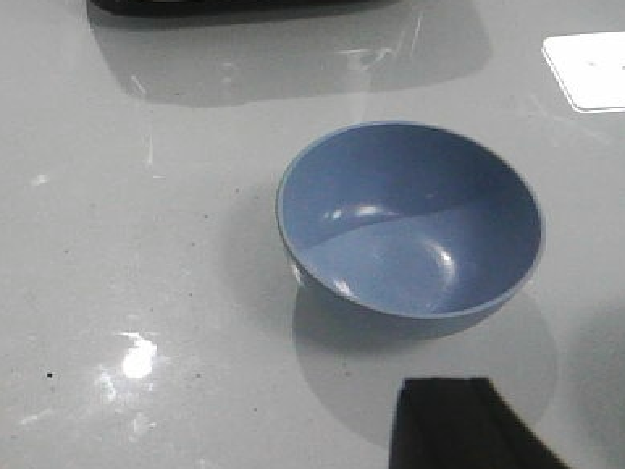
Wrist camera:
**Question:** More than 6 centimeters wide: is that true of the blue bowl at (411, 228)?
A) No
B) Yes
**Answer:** B

